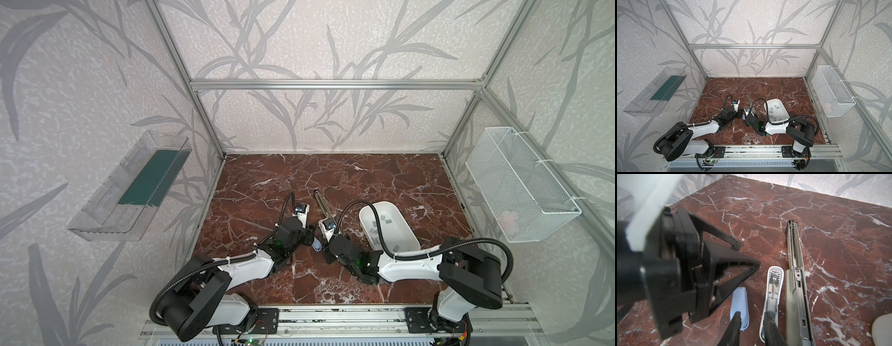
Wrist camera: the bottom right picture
In this picture, the small pale blue stapler seen at (739, 301) is left of the gripper or right? Answer: With respect to the fingers, the small pale blue stapler seen at (739, 301) is located on the left.
The distance from the gripper fingertips to the small white stapler seen at (773, 287) is what? A rough figure will do. Answer: Distance from the claw tips to the small white stapler seen at (773, 287) is estimated at 0.09 meters.
How far in the gripper's pointing direction does the small pale blue stapler seen at (739, 301) lie beyond the fingertips? A rough figure will do. Answer: In the gripper's forward direction, the gap from the tips to the small pale blue stapler seen at (739, 301) measures 0.05 meters.
